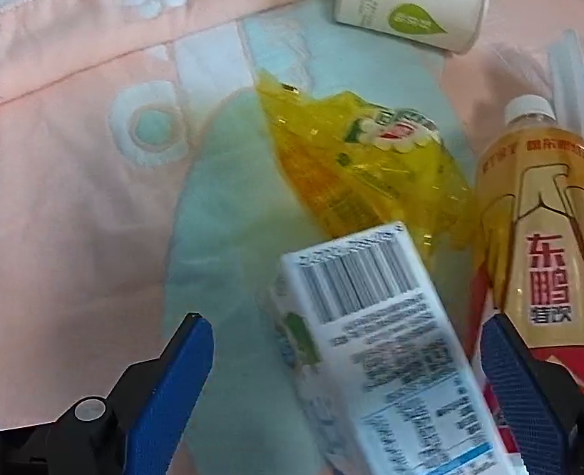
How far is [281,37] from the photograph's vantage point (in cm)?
24.4

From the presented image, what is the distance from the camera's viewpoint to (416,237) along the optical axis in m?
0.164

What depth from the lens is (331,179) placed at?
0.562 feet

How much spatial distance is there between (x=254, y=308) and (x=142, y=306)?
0.047 m

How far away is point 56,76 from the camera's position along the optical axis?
0.667ft

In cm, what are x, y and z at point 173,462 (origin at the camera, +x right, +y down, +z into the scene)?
(-4.8, 8.7, 15.2)

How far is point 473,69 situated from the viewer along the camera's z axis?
259mm

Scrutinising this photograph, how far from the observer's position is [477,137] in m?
0.235

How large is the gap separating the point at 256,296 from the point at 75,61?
0.159 m

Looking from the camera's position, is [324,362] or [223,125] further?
[223,125]

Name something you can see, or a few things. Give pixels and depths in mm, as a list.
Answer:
- yellow wrapper (352, 166): 165 mm
- yellow-red drink bottle (545, 244): 145 mm
- white milk carton (388, 373): 115 mm

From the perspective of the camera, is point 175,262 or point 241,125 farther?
point 241,125

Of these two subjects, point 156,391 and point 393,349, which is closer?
point 156,391

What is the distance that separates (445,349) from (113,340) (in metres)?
0.127

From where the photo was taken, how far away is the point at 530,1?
1.012ft

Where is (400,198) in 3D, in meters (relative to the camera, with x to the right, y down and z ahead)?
(0.041, -0.015, 0.163)

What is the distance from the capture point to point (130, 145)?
201mm

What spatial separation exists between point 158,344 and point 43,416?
61mm
